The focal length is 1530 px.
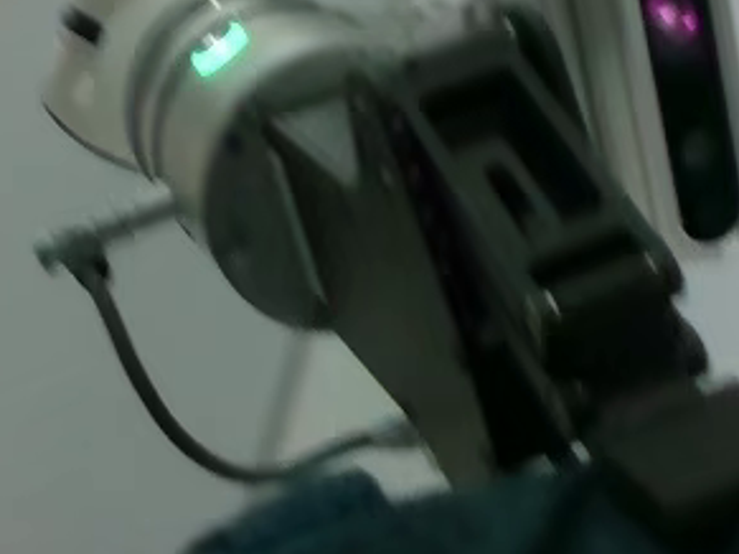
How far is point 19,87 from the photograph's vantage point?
4.550 feet

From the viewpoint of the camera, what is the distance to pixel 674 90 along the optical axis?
344 mm

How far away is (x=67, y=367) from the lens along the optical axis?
4.609 ft

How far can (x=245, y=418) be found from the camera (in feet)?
4.71

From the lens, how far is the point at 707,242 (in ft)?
1.17

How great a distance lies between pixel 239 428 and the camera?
1436 millimetres
